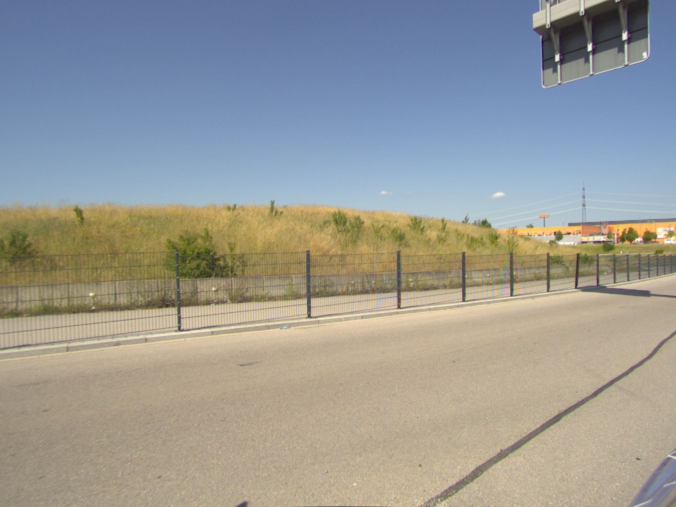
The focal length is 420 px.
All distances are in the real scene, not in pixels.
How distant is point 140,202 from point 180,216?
4.65m

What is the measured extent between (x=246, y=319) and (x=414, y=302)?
16.8 ft

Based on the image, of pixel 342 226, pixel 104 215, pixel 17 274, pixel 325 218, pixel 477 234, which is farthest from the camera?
pixel 477 234

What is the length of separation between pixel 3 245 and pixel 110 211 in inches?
359

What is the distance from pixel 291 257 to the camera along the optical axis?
61.4ft

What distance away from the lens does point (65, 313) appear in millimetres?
10111

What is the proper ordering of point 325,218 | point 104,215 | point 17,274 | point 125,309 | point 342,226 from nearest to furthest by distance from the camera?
point 125,309
point 17,274
point 104,215
point 342,226
point 325,218

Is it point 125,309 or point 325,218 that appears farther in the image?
point 325,218

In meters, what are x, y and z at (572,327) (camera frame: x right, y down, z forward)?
(4.57, 1.38, 8.09)

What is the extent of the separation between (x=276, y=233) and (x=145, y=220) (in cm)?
625

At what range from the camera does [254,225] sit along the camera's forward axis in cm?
2183

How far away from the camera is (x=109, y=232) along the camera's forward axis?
17.4m

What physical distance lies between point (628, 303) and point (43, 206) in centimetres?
2690

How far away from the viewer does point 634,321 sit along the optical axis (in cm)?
882

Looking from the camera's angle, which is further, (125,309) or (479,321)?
(125,309)

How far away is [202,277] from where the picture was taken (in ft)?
43.7

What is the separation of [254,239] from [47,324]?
37.9 feet

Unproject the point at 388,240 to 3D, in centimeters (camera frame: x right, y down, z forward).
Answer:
(320, -79, 2670)

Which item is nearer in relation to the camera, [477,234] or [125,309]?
[125,309]

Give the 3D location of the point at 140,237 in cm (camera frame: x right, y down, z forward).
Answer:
(-800, -63, 1713)

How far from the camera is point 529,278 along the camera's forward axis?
23.3 metres

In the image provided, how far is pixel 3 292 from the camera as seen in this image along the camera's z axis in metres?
9.92

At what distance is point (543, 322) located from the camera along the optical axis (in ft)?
28.5
